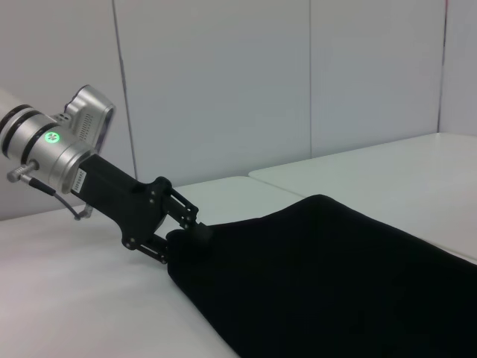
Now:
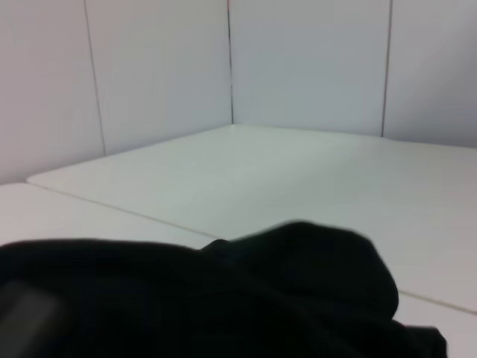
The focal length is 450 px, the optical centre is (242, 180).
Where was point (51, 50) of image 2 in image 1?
[277, 62]
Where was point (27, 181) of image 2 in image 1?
[248, 175]
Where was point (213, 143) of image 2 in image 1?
[418, 152]
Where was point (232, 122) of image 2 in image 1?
[438, 131]
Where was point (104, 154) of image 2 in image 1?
[310, 156]
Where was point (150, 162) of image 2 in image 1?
[355, 166]
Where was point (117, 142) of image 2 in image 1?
[322, 145]
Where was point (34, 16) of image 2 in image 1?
[267, 32]
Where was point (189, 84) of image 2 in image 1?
[396, 91]
